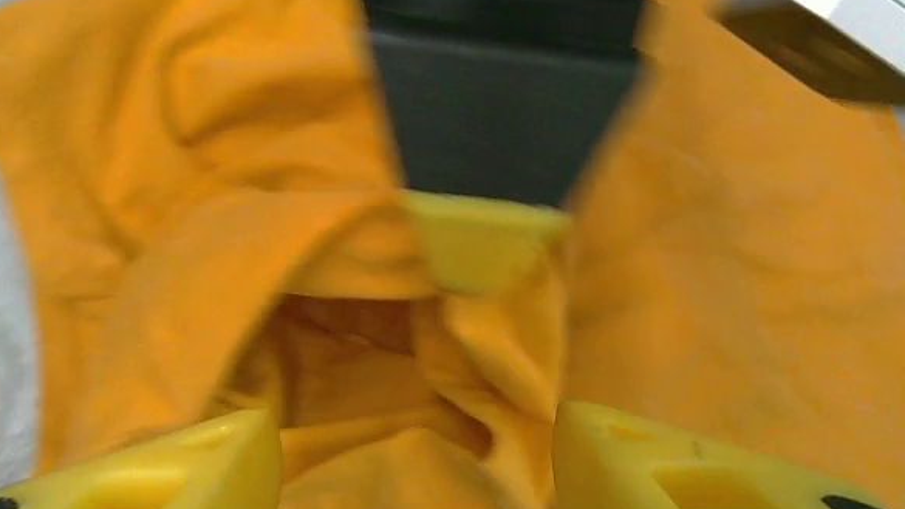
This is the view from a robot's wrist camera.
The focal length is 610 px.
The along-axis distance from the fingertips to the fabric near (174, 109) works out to 0.162 m.
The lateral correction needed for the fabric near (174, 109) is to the left.
